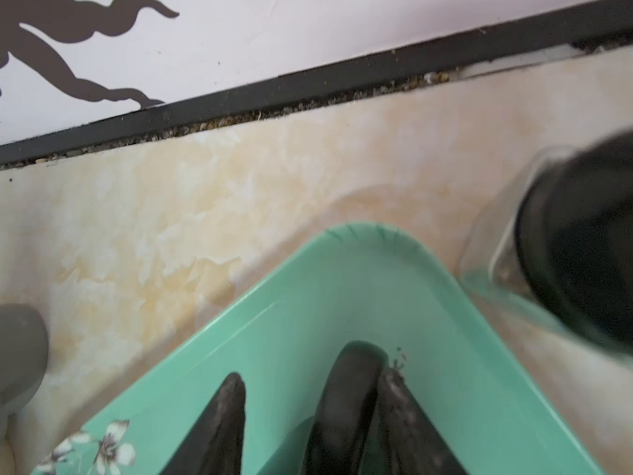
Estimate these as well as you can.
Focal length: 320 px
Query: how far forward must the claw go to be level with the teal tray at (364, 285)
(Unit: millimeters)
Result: 72 millimeters
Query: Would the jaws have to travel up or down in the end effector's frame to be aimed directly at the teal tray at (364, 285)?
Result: down
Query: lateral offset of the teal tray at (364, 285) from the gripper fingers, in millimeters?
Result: 32 millimeters right
